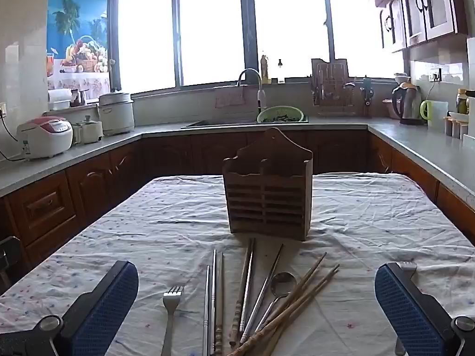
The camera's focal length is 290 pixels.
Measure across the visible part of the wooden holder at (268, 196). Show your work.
Real size: about 19.5 cm
Edge pixels: (266, 235), (268, 129)
Apparent size = sqrt((268 - 266)^2 + (235 - 129)^2) = 106 px
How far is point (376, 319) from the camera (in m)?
0.28
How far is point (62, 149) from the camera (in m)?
1.28
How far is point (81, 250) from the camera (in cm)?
46.8
